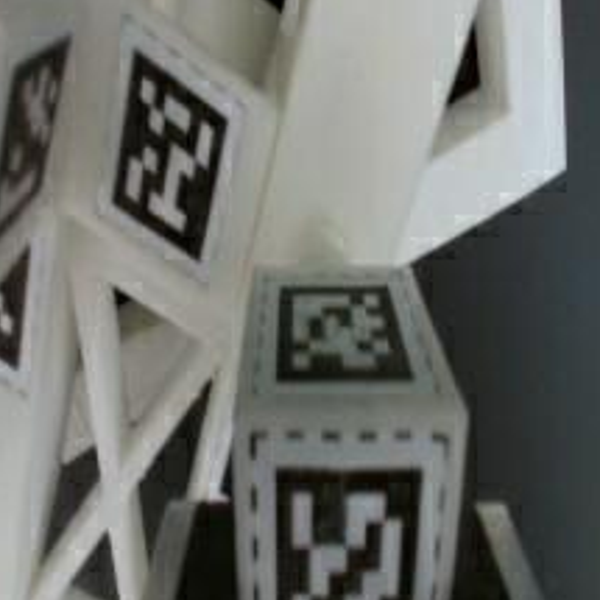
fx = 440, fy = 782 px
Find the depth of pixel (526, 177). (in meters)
0.169 meters
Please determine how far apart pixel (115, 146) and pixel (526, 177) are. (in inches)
5.8 inches
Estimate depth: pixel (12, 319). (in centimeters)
10.5 centimeters
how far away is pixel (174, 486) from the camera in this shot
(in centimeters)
23.1 centimeters
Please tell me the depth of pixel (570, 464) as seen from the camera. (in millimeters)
240 millimeters
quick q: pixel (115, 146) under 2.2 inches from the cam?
No
